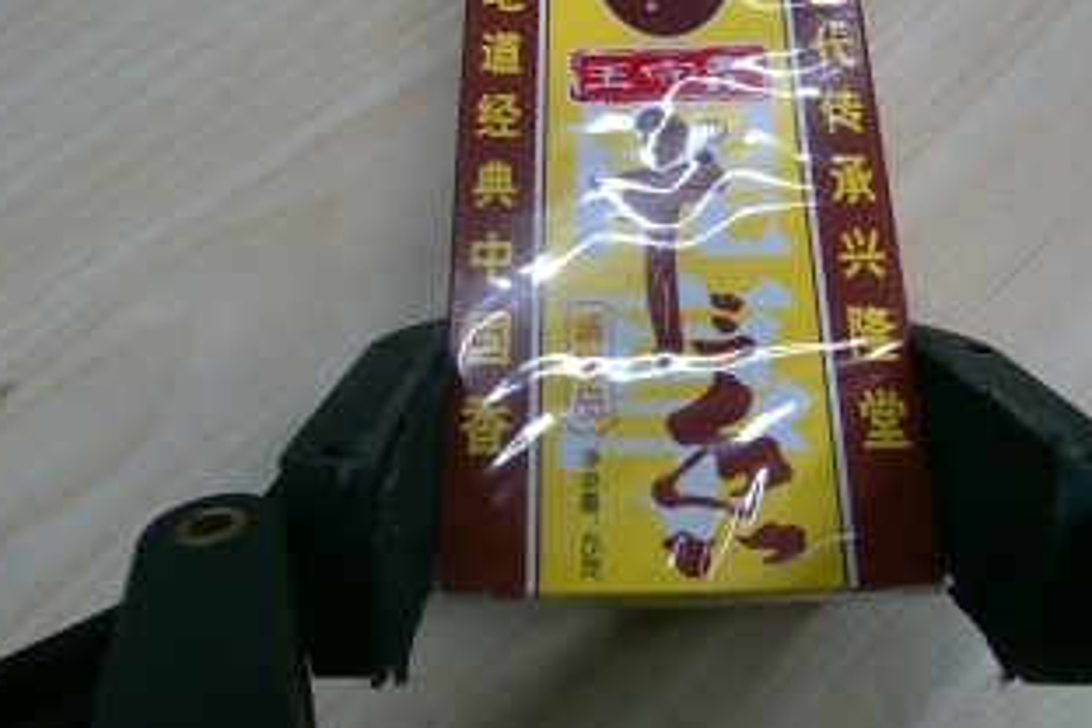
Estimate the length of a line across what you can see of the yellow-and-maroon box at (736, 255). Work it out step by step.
True span ≈ 5.1 cm
Edge pixels: (453, 255), (897, 255)
Span in pixels = 897 - 453 = 444 px
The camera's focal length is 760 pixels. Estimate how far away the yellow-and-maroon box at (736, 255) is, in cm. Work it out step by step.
Depth = focal length * true span / span in pixels = 760 * 5.1 / 444 = 8.7 cm
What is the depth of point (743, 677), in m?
0.107
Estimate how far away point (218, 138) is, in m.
0.137
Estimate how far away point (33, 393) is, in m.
0.123
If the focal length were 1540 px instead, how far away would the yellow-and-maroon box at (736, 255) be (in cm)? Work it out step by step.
Depth = focal length * true span / span in pixels = 1540 * 5.1 / 444 = 17.7 cm
